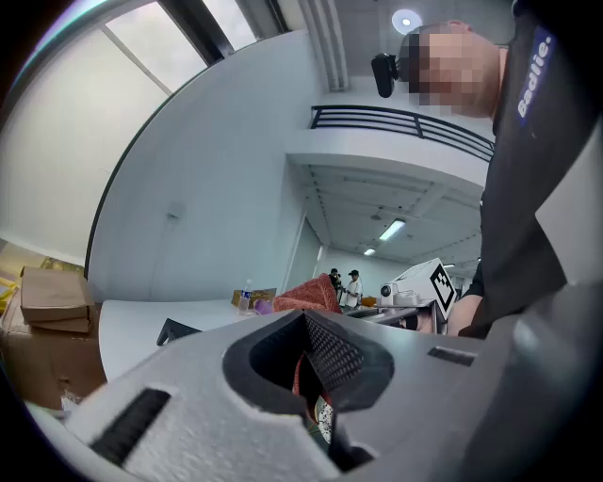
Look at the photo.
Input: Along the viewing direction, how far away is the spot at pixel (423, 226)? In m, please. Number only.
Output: 2.33
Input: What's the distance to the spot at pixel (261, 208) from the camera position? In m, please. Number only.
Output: 1.35
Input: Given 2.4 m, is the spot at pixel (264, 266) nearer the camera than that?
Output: yes
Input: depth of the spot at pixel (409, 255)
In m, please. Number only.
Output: 4.00
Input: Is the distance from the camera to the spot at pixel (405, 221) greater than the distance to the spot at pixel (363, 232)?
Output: no
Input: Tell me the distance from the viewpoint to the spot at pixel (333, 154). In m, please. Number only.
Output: 1.36
